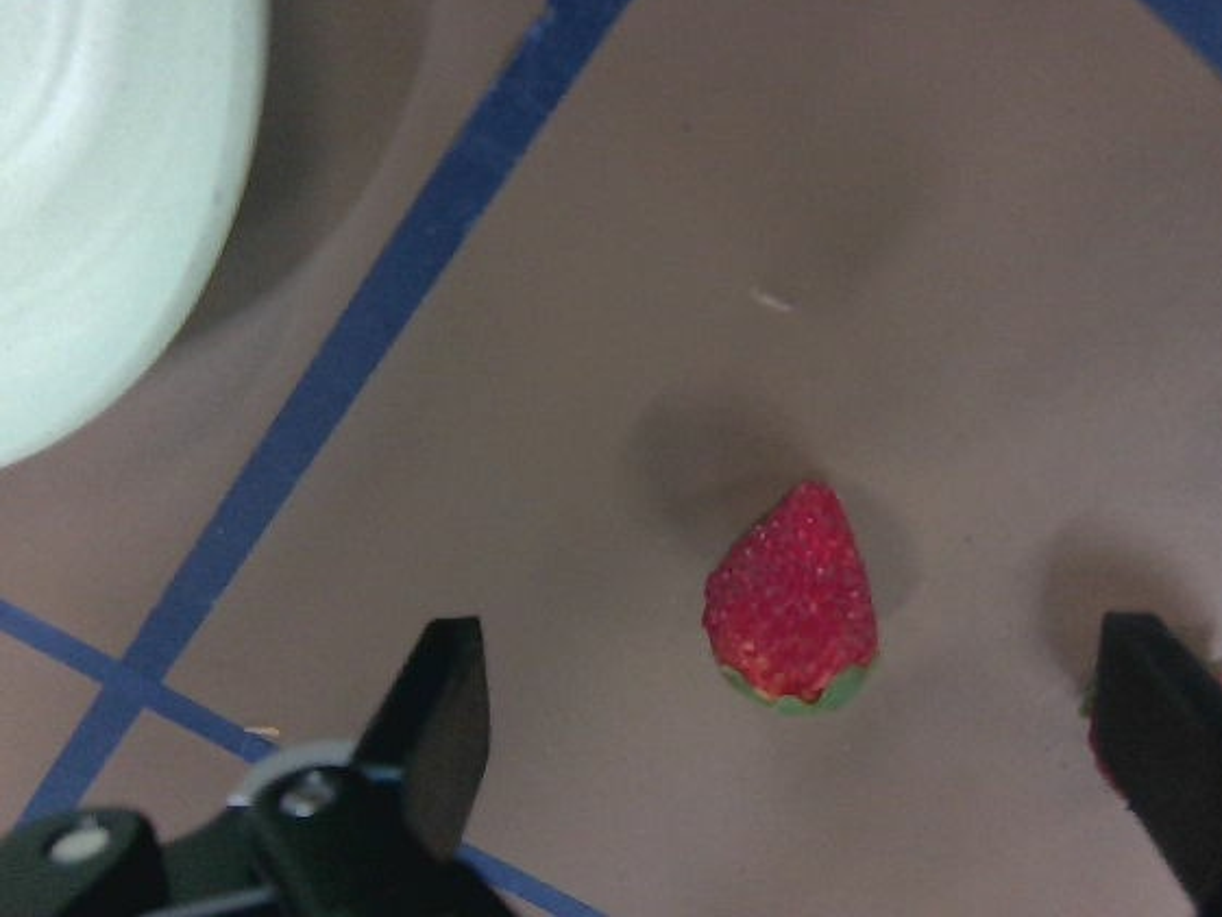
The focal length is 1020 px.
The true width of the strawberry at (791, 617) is 2.8cm.
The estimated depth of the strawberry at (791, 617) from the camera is 16.8cm.
